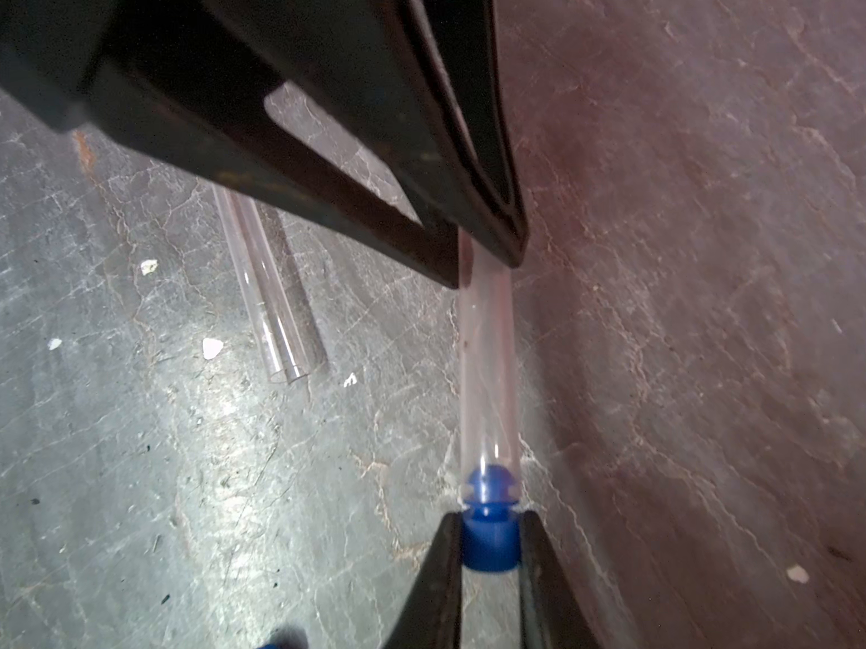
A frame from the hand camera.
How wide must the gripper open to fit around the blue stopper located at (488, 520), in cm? ~1.3 centimeters
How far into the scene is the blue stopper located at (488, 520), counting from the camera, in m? ~0.089 meters
